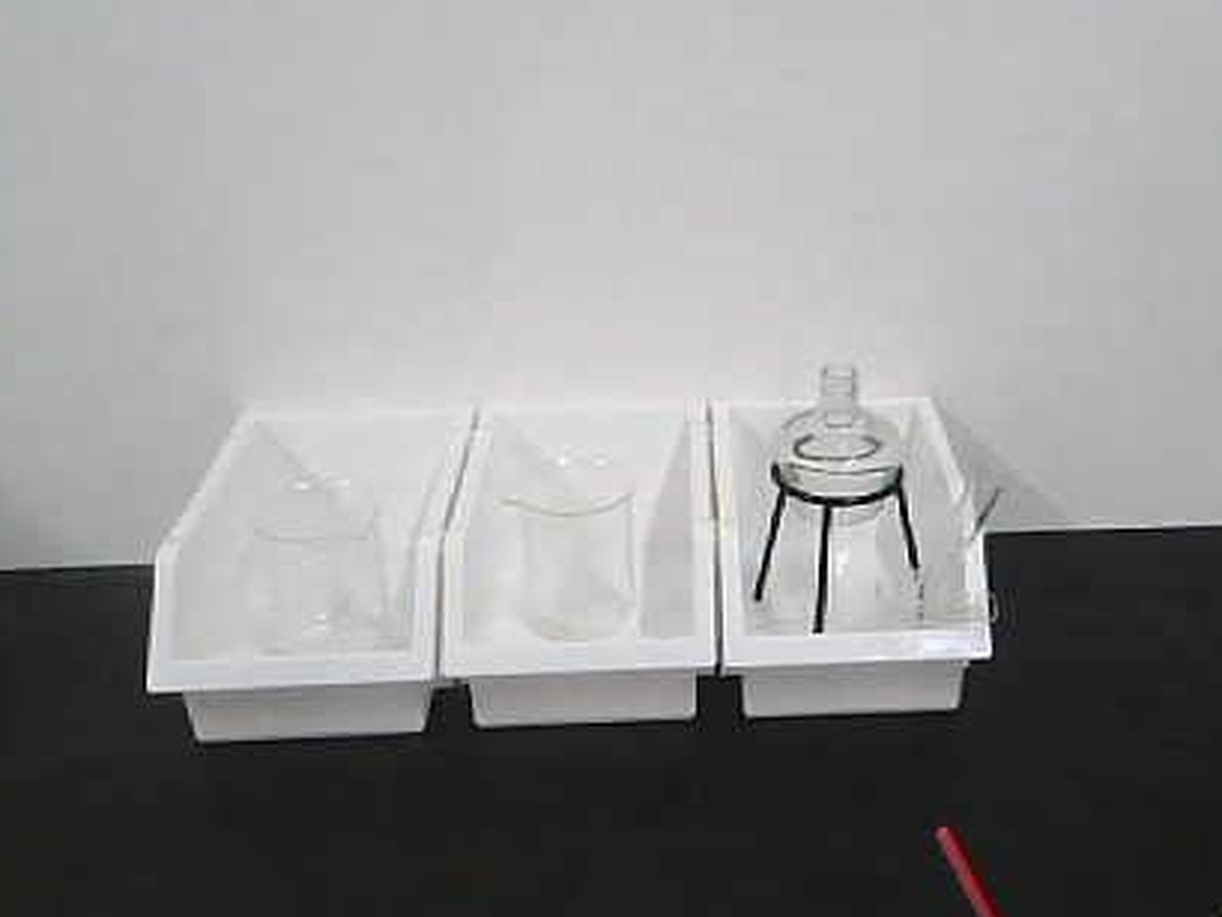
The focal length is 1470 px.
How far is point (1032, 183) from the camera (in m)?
0.968
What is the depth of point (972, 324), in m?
1.010
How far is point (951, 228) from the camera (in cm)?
97.9
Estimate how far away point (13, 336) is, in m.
0.968
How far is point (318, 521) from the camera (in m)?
1.011
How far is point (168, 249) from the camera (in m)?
0.957
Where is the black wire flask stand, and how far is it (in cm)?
(823, 548), 103.2 cm
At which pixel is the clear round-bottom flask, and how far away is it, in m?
(835, 464), 0.902 m
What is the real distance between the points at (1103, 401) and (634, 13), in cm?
41.6
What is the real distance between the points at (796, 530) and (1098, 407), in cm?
23.0
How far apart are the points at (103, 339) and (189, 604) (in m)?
0.246
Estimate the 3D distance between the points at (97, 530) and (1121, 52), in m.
0.770
